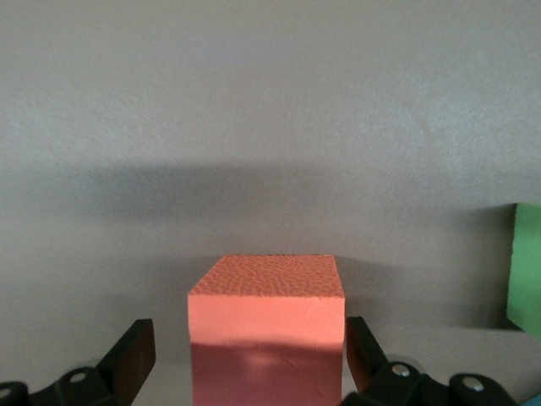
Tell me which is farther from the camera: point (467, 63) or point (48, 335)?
point (48, 335)

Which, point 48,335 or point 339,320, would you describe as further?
point 48,335

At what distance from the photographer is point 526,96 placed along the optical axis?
0.503ft

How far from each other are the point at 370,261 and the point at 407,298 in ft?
0.09

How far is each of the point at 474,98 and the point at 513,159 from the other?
35mm

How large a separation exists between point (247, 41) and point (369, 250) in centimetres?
12.4

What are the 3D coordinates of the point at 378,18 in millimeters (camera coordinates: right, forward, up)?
(51, 156, 90)

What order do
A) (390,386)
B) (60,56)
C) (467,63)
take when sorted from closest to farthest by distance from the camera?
(390,386) → (467,63) → (60,56)

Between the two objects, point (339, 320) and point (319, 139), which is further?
point (319, 139)

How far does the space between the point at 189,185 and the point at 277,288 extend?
0.08 metres

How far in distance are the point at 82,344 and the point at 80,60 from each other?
0.16 m

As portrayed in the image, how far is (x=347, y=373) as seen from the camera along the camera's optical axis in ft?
0.59

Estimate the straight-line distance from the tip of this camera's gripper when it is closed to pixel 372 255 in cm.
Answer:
7.1

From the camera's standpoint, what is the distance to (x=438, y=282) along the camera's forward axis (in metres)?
0.17

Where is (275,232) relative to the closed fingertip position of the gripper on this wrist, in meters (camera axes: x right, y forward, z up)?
(0.012, 0.010, 0.045)

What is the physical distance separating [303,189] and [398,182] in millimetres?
48

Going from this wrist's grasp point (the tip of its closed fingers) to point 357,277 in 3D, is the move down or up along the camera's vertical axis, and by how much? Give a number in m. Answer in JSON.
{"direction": "up", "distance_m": 0.021}

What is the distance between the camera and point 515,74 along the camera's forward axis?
15.3 cm

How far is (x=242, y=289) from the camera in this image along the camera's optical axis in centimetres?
12.2

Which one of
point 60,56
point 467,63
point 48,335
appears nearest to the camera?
point 467,63

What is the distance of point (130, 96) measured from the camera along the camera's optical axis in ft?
0.57

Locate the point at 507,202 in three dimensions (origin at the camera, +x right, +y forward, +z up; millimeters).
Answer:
(116, 160, 1)

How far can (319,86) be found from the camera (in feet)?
0.53

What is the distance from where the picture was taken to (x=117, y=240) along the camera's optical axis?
18.4cm

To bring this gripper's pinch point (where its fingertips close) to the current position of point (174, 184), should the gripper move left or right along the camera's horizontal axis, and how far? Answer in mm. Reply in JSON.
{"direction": "left", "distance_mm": 42}

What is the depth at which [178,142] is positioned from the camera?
174mm

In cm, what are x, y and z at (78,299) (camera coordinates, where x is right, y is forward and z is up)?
(-11.5, 19.2, -5.7)
